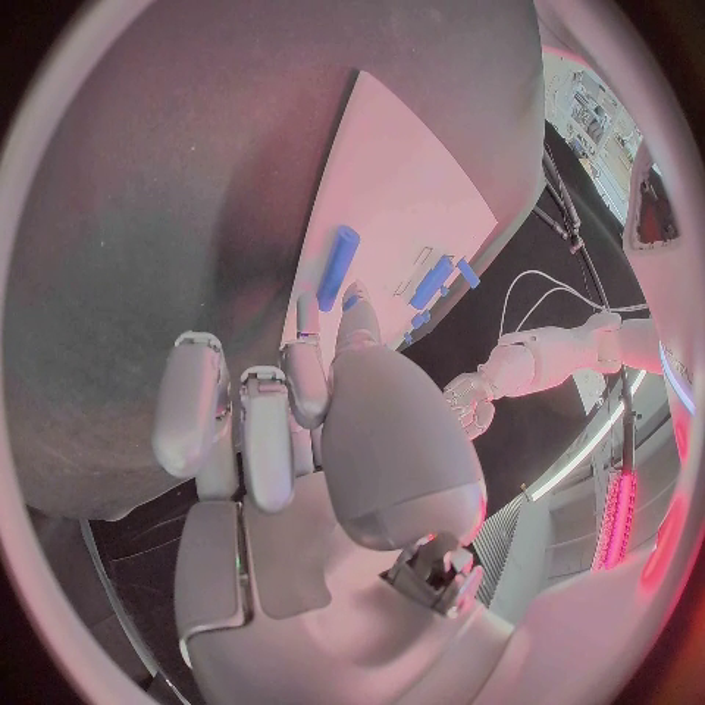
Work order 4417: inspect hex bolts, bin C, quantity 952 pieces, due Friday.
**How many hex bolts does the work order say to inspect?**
The work order says to inspect 952 pieces.

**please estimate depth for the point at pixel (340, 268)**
11.4 centimeters

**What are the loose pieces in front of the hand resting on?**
A pale flat board on a dark grey surface.

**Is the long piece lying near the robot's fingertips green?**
No, it's blue.

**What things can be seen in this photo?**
There are robot hands and an arm, several blue pieces, a pale flat board, cables and a bright light strip.

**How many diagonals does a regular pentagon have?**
A regular pentagon has five diagonals.

